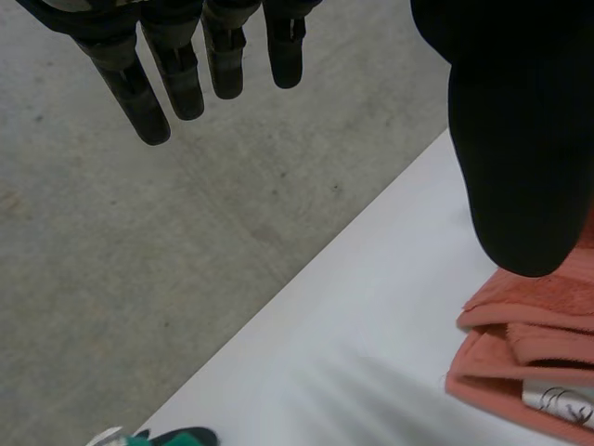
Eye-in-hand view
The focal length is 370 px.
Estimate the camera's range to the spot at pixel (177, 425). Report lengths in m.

About 0.520 m.

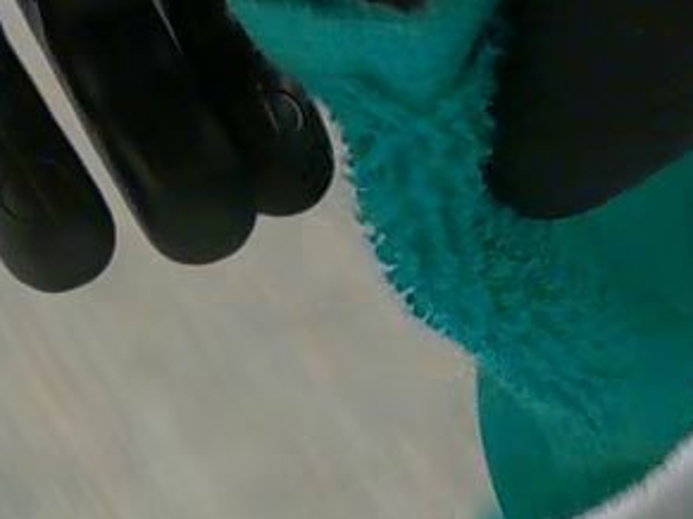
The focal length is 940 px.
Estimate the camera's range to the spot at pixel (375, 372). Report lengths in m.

About 0.583 m.

